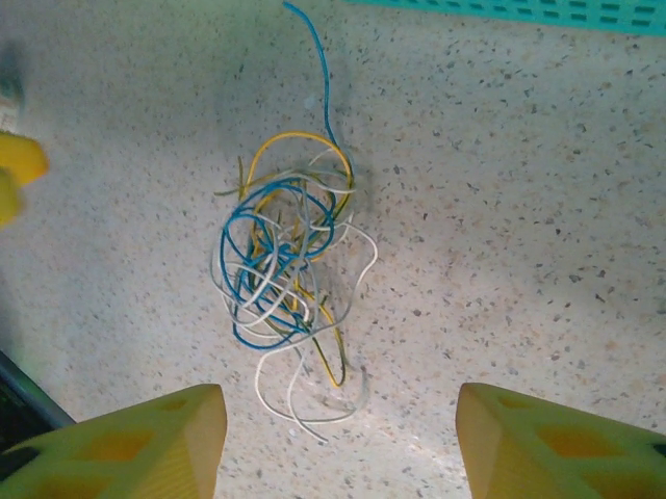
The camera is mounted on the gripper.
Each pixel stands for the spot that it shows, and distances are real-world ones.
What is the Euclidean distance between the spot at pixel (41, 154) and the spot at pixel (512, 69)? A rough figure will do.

9 inches

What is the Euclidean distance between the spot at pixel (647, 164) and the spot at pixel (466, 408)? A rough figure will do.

6 inches

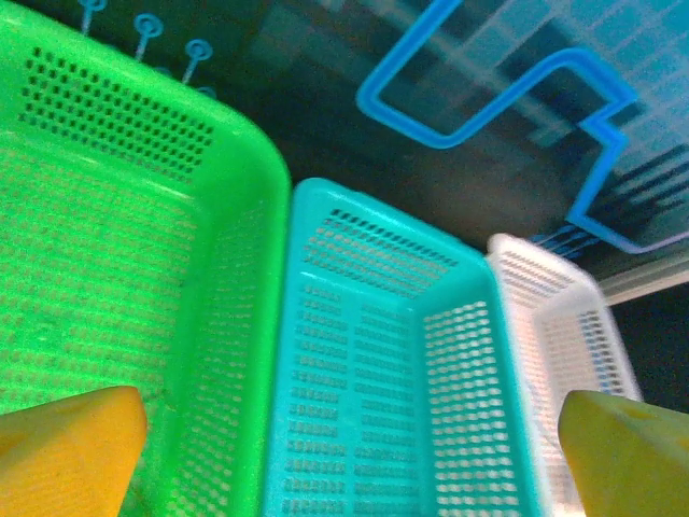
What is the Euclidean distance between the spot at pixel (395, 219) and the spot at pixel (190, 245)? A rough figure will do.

8 inches

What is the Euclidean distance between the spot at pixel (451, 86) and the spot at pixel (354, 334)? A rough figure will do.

10 inches

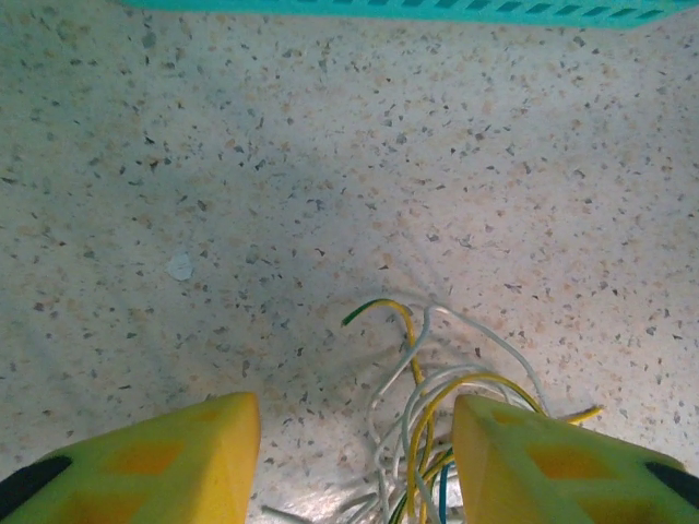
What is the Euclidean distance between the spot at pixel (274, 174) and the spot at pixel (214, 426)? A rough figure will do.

3 inches

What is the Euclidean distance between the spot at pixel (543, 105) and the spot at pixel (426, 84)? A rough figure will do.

2 inches

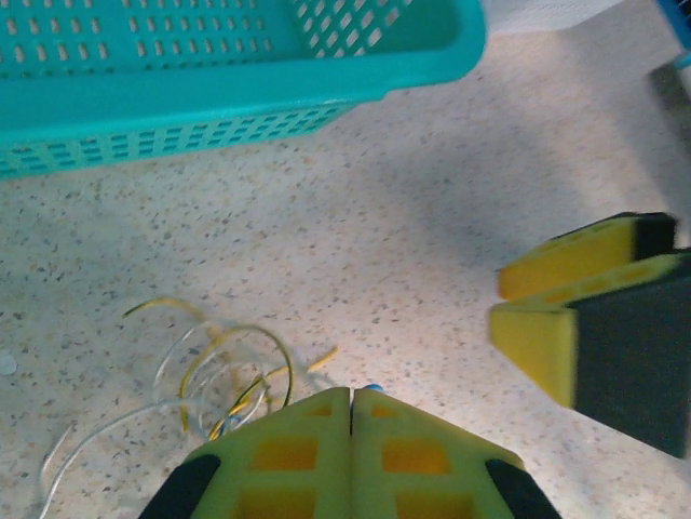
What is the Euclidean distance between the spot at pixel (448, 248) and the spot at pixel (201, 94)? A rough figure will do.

7 inches

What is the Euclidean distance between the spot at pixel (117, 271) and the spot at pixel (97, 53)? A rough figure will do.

5 inches

